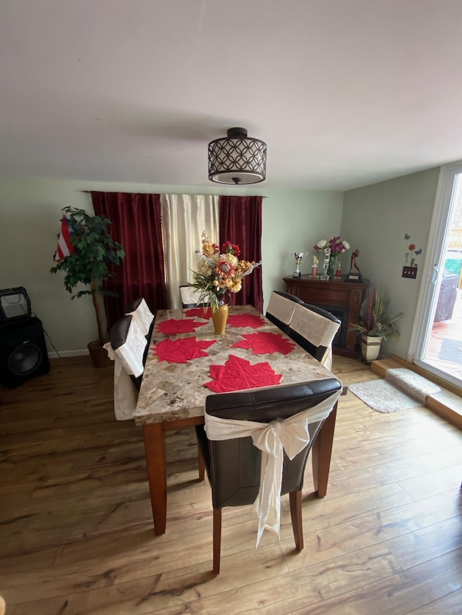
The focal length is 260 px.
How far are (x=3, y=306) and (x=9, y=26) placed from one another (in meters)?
2.69

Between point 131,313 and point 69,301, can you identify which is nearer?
point 131,313

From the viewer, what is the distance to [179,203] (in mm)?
3270

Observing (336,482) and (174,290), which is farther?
(174,290)

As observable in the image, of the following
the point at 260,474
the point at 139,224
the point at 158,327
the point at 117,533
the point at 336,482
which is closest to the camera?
the point at 260,474

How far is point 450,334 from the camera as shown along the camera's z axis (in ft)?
8.71

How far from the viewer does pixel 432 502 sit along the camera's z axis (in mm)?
1521

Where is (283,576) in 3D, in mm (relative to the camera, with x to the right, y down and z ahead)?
(244, 1255, 1188)

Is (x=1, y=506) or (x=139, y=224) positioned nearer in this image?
(x=1, y=506)

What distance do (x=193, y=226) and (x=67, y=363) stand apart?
240 centimetres

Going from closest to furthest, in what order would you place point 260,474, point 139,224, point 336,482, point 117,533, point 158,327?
point 260,474 < point 117,533 < point 336,482 < point 158,327 < point 139,224

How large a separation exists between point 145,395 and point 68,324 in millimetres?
2776

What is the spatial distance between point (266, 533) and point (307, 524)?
0.79ft

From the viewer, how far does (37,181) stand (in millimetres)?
2914

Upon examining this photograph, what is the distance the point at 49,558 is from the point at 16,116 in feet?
7.67

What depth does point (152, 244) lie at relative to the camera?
3.26 meters

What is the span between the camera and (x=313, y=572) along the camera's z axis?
1.20 meters

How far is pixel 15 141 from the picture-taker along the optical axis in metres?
1.80

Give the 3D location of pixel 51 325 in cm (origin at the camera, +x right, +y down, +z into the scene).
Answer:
(-235, 24, 334)

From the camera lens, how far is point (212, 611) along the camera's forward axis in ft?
3.51

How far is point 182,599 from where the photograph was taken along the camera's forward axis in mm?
1108

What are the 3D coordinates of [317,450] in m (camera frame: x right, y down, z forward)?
(0.51, 0.84, 1.50)

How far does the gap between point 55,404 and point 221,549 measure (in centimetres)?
202
